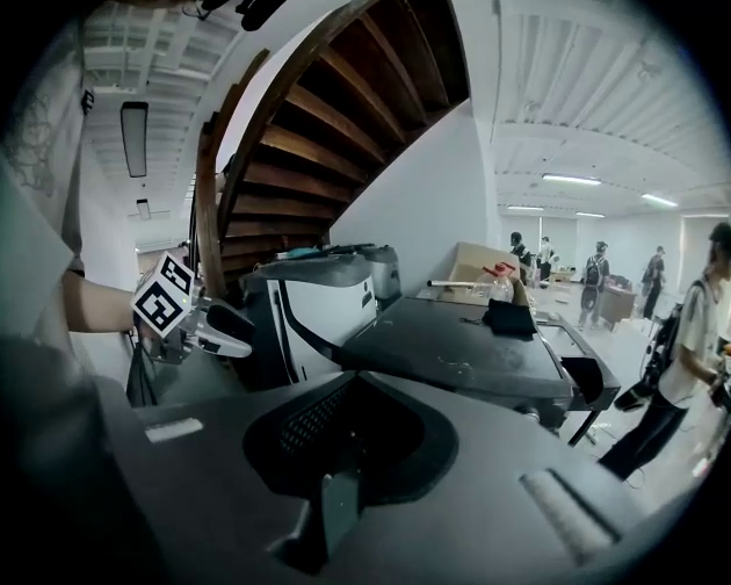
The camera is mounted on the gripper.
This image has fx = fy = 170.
Is it the case that point (x=500, y=186) is closer to the camera than point (x=451, y=221)? no
Is it the case that point (x=421, y=144) is closer to the camera than point (x=313, y=265)? no
Is it the case that point (x=245, y=279) is closer to the camera than point (x=349, y=170)? yes
Point (x=399, y=303) — depth? Measure in cm. 82 centimetres
Report the point-to-point distance between point (x=313, y=265) and point (x=451, y=221). Measure in cm. 133 centimetres
Calculate the distance from point (x=500, y=186) to point (x=349, y=170). Measure in cm. 368 centimetres
